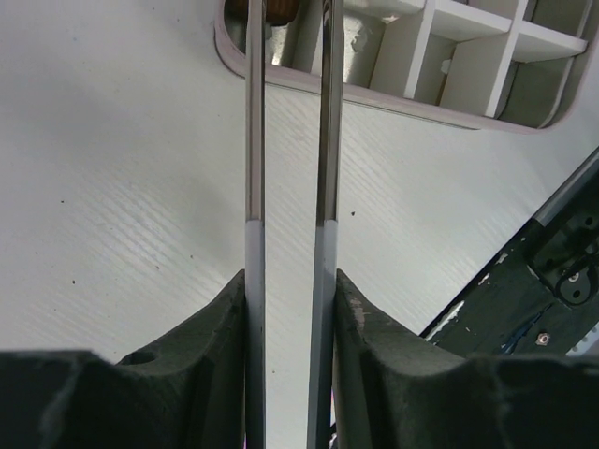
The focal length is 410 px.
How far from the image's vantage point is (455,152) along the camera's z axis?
26.0 centimetres

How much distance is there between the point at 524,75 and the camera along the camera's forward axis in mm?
242

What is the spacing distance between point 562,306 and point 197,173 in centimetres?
28.7

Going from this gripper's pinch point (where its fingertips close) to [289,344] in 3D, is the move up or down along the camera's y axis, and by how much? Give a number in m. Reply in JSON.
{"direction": "down", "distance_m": 0.061}

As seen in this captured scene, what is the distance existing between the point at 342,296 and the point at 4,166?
0.641 feet

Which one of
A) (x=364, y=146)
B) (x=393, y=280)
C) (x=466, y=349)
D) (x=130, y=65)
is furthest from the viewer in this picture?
(x=466, y=349)

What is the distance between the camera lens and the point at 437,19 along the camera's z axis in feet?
0.640

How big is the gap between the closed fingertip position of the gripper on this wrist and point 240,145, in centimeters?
10.7

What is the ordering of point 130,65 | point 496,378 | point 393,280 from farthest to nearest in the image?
point 393,280 > point 130,65 > point 496,378

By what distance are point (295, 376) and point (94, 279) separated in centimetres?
14.4

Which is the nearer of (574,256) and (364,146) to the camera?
(364,146)

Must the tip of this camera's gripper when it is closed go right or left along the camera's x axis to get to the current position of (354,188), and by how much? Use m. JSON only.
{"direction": "right", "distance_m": 0.037}

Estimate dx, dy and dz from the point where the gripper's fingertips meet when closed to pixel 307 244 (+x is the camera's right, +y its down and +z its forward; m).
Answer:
(0.008, -0.007, 0.104)

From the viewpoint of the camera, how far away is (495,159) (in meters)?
0.268

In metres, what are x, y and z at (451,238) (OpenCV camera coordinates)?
(0.104, 0.010, 0.276)

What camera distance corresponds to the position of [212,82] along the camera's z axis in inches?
8.55

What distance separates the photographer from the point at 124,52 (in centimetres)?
20.4

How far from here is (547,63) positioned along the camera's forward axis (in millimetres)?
226

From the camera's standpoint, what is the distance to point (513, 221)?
28.4 cm

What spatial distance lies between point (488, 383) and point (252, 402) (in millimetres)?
91

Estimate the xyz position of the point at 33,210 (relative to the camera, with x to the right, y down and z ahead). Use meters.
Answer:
(-0.143, -0.007, 0.214)

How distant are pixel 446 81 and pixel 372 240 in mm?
105

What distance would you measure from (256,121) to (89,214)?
149 millimetres

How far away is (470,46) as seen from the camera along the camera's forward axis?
219 millimetres

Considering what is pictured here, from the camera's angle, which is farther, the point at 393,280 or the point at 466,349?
the point at 466,349

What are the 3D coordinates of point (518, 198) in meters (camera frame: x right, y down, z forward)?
(0.152, -0.018, 0.281)

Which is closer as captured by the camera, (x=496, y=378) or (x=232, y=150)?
(x=496, y=378)
